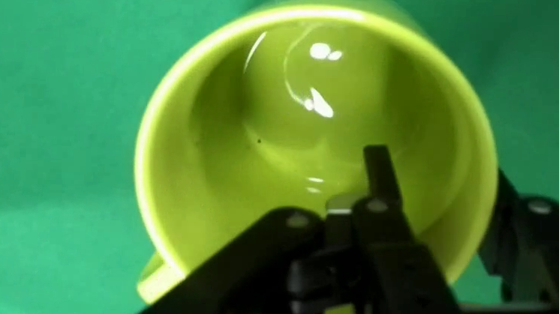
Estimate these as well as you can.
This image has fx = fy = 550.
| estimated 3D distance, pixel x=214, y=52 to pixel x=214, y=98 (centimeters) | 6.4 |
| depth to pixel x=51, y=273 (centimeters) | 26.6 |
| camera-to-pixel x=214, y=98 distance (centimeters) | 18.2 |
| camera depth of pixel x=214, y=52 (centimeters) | 11.8 |
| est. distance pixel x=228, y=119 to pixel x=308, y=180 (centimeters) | 4.0 |
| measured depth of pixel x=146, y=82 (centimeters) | 22.3 |
